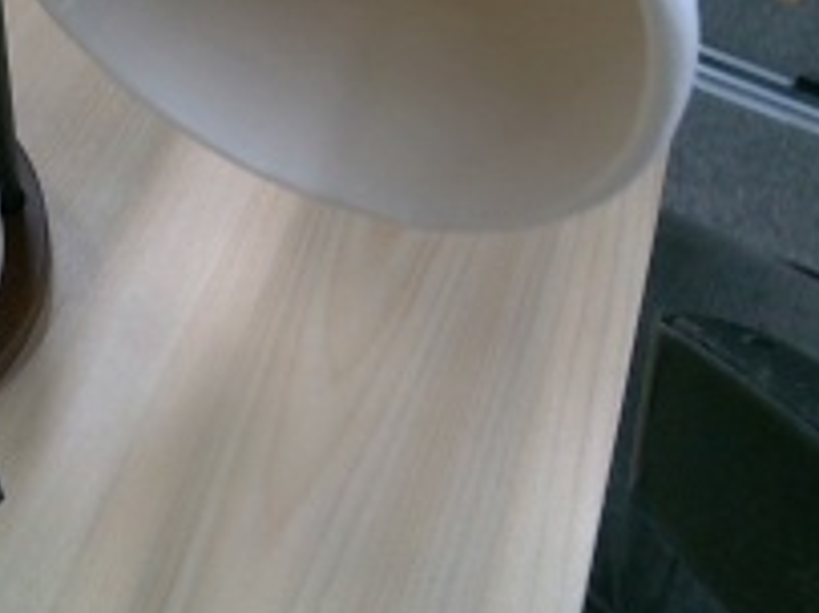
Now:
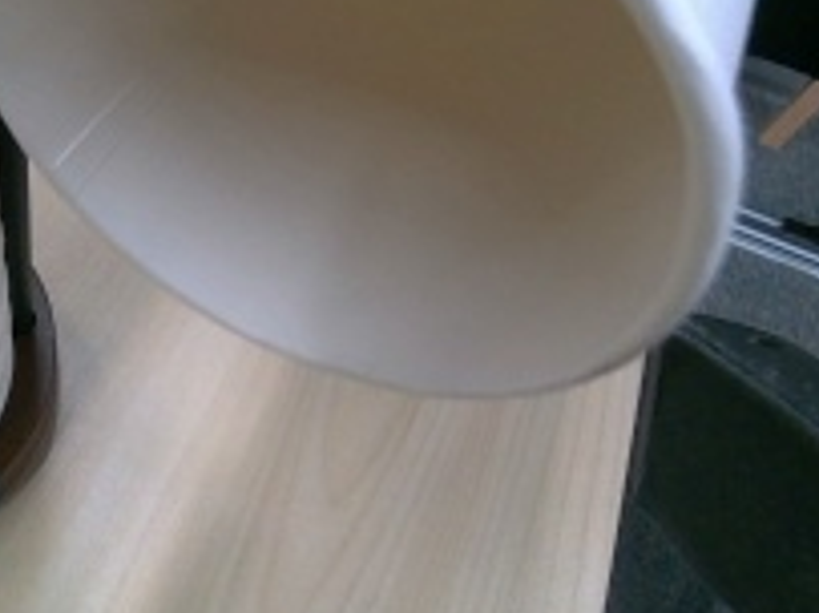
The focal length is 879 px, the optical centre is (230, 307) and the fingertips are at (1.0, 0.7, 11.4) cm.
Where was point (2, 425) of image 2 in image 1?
out of view
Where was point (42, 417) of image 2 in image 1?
[37, 298]
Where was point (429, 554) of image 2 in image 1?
[432, 431]
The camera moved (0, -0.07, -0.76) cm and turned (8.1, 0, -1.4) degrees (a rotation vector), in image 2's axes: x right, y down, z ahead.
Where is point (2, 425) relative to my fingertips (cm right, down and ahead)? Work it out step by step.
Same point in image 1: out of view, so can't triangulate
Estimated depth ≈ 20.4 cm
Right of the camera = (x - centre x) × depth / focal length = (2 - 230) × 20.4 / 879 = -5.3 cm
Down from the camera = (y - centre y) × depth / focal length = (425 - 307) × 20.4 / 879 = 2.7 cm
From the fingertips = (right, down, depth) - fingertips = (-5.3, 2.7, 20.4) - (1.0, 0.7, 11.4) = (-6.3, 2.0, 9.0) cm
If I closed now, would that point be between the fingertips? no
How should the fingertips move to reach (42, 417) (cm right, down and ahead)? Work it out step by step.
Same point in image 1: (37, 298)
Lens distortion: small
Corrected for the turn = (37, 298) rotated by (-8.1, 0, 1.4) degrees = (34, 418)
Parallax in x = 34 - 42 = -8 px, too small to triangulate
Estimated depth ≈ 21.0 cm
Right of the camera = (x - centre x) × depth / focal length = (42 - 230) × 21.0 / 879 = -4.5 cm
Down from the camera = (y - centre y) × depth / focal length = (417 - 307) × 21.0 / 879 = 2.6 cm
From the fingertips = (right, down, depth) - fingertips = (-4.5, 2.6, 21.0) - (1.0, 0.7, 11.4) = (-5.5, 1.9, 9.6) cm
If I closed now, would that point be between the fingertips? no
